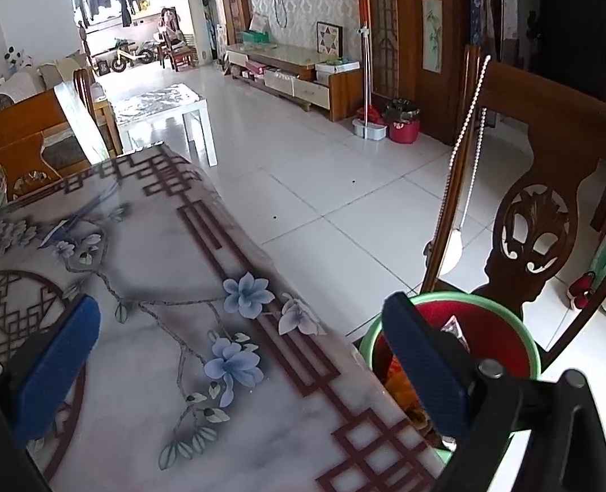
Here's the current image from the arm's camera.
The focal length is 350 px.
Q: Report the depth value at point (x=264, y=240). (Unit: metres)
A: 1.57 m
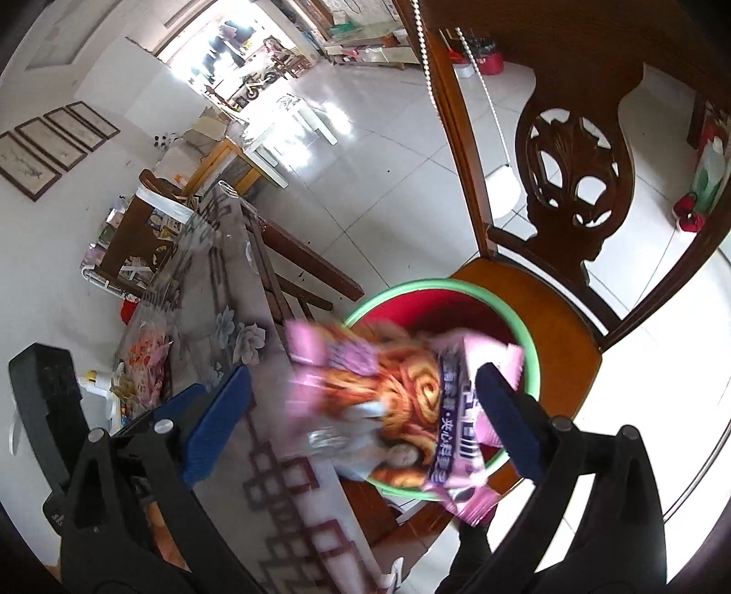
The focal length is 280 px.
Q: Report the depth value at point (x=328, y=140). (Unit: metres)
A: 1.90 m
